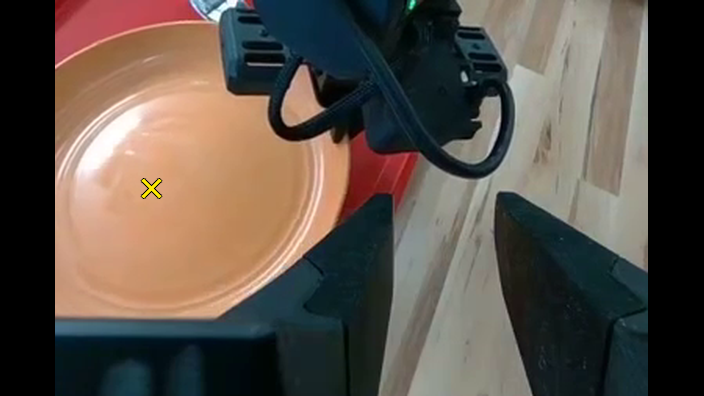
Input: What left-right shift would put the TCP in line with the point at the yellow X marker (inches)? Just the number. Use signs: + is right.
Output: -7.3
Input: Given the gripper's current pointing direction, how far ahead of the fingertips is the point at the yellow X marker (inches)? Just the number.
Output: 8.5
